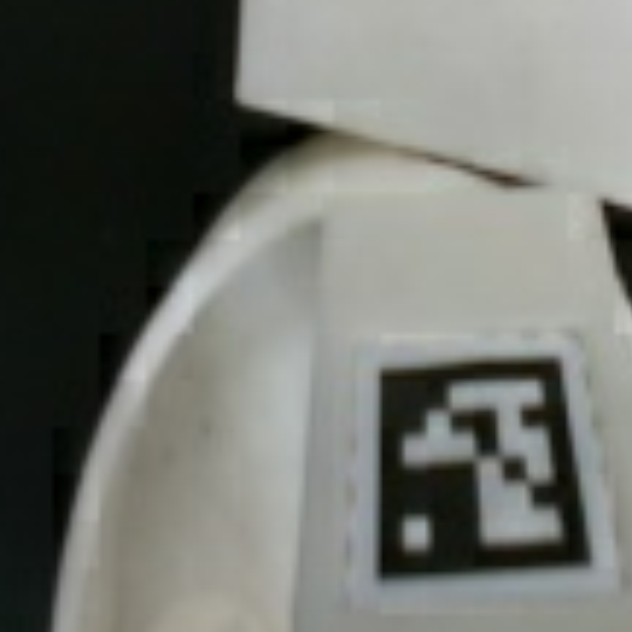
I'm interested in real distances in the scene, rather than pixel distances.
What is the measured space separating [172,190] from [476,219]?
0.198 ft

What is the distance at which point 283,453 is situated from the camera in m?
0.154

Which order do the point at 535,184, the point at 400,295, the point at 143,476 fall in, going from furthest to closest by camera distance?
the point at 143,476
the point at 535,184
the point at 400,295

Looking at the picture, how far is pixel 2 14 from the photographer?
15.7 cm

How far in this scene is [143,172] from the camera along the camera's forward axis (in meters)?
0.158

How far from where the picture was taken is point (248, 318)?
148 millimetres

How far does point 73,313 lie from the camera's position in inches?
6.38

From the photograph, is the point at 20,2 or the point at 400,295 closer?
the point at 400,295

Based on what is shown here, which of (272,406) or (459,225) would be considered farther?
(272,406)

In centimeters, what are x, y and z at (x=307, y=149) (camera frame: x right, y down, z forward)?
(-0.1, -1.4, 14.2)

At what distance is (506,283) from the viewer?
97 millimetres

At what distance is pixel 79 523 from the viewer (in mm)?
135

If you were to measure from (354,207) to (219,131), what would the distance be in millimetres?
40

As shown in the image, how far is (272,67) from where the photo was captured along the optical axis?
0.123m

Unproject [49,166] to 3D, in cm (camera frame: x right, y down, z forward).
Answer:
(-4.3, -1.4, 15.9)

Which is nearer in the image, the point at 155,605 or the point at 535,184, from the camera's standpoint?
the point at 535,184

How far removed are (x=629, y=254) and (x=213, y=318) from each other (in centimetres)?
6.9

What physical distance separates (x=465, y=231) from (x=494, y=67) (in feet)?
0.049

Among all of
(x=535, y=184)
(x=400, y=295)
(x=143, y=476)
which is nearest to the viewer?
(x=400, y=295)

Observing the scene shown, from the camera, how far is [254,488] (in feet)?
0.509

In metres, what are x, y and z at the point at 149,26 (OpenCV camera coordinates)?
(-0.027, -0.026, 0.155)

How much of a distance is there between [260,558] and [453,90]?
6.0 centimetres

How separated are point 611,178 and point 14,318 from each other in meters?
0.100
